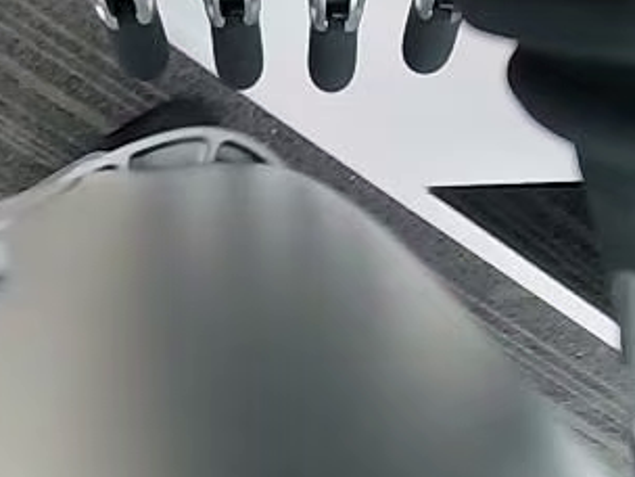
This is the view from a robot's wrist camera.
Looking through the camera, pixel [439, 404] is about 12.2 centimeters away.
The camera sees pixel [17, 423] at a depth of 12.2 centimeters.
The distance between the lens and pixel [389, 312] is 14.3 centimeters.
